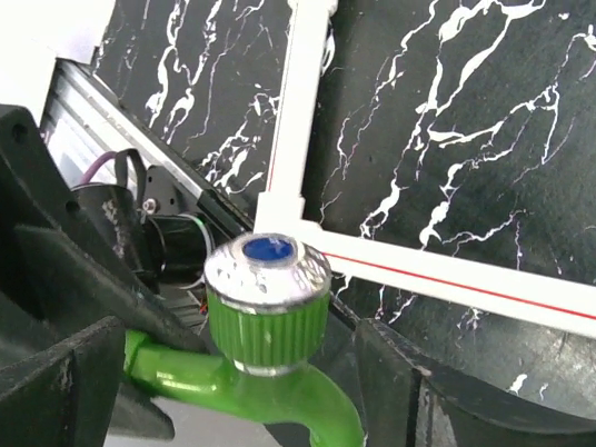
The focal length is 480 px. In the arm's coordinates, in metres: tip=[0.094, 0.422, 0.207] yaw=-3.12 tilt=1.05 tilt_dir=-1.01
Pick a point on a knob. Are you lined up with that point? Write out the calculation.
Knob: pixel (267, 272)
Going straight down, the gripper lands at: (237, 328)
Offset right in the picture ≈ 0.017 m
Offset up in the picture ≈ 0.018 m
Picture right, in the arm's axes = (cos(yaw), sin(yaw)) = (cos(-3.12), sin(-3.12)) = (-1.000, -0.022)
Picture up, in the arm's axes = (-sin(yaw), cos(yaw)) = (0.022, -1.000)
Move = offset right × picture right + offset up × picture up = 0.017 × (-1.000, -0.022) + 0.018 × (0.022, -1.000) = (-0.017, -0.018) m
Goal = tip + move = (0.094, 0.422) + (-0.017, -0.018) = (0.077, 0.404) m
Length of the move = √((-0.017)² + (-0.018)²) = 0.025 m
Lined up (within 0.02 m)? 0.025 ≥ 0.02, so no
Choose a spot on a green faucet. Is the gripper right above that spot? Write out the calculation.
Green faucet: pixel (260, 384)
Going straight down, the gripper lands at: (237, 328)
Offset right in the picture ≈ 0.001 m
Offset up in the picture ≈ -0.019 m
Picture right, in the arm's axes = (cos(yaw), sin(yaw)) = (cos(-3.12), sin(-3.12)) = (-1.000, -0.022)
Picture up, in the arm's axes = (-sin(yaw), cos(yaw)) = (0.022, -1.000)
Move = offset right × picture right + offset up × picture up = 0.001 × (-1.000, -0.022) + (-0.019) × (0.022, -1.000) = (-0.001, 0.019) m
Goal = tip + move = (0.094, 0.422) + (-0.001, 0.019) = (0.093, 0.441) m
Length of the move = √((-0.001)² + 0.019²) = 0.019 m
Lined up (within 0.02 m)? 0.019 < 0.02, so yes
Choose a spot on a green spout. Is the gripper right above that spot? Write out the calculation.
Green spout: pixel (198, 378)
Going straight down, the gripper lands at: (237, 328)
Offset right in the picture ≈ -0.021 m
Offset up in the picture ≈ -0.020 m
Picture right, in the arm's axes = (cos(yaw), sin(yaw)) = (cos(-3.12), sin(-3.12)) = (-1.000, -0.022)
Picture up, in the arm's axes = (-sin(yaw), cos(yaw)) = (0.022, -1.000)
Move = offset right × picture right + offset up × picture up = -0.021 × (-1.000, -0.022) + (-0.020) × (0.022, -1.000) = (0.021, 0.020) m
Goal = tip + move = (0.094, 0.422) + (0.021, 0.020) = (0.115, 0.442) m
Length of the move = √(0.021² + 0.020²) = 0.029 m
Lined up (within 0.02 m)? 0.029 ≥ 0.02, so no
